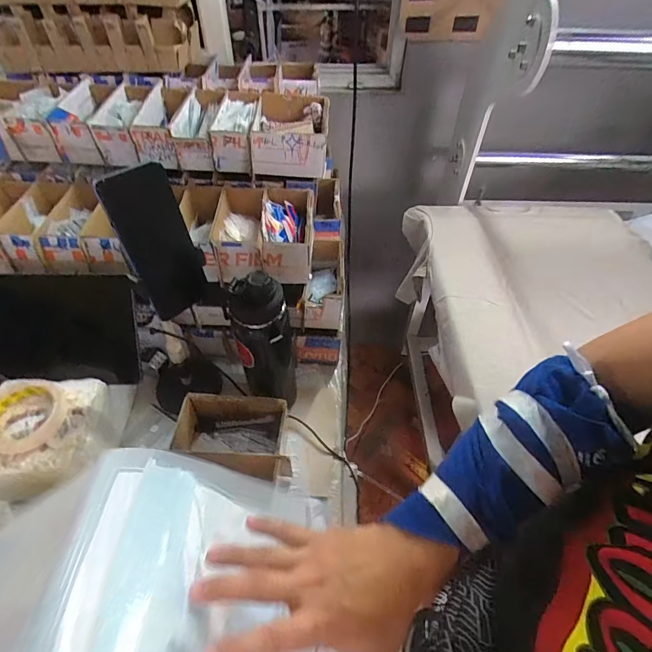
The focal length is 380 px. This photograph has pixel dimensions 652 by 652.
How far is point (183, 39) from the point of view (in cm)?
74.5

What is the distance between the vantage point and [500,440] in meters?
0.304

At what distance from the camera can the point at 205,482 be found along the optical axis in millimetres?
432

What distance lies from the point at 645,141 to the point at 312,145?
96.3cm

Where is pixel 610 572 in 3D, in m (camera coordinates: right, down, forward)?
(0.171, 0.148, 0.229)

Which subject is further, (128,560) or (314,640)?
(128,560)

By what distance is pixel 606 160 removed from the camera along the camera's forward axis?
884mm

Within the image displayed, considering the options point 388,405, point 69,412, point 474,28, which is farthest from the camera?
point 388,405

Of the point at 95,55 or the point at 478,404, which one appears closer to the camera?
the point at 478,404

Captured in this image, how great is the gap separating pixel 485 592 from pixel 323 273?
0.549m

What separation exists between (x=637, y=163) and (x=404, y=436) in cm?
106.8

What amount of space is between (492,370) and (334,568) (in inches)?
14.26

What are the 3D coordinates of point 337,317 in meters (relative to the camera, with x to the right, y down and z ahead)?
(0.019, -0.014, 0.643)

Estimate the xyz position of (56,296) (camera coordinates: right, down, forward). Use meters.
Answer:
(-0.392, -0.043, 0.557)

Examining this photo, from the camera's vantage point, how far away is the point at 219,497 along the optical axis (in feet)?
1.400

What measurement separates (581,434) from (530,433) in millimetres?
33

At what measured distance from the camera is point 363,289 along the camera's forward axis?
1512 millimetres

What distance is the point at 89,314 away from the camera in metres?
0.582

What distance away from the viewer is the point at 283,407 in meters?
0.584

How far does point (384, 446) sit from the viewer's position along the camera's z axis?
1.404 meters

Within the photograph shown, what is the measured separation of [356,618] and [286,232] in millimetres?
510

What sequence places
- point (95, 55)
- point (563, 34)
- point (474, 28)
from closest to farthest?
point (563, 34), point (95, 55), point (474, 28)

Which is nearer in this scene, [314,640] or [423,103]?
[314,640]
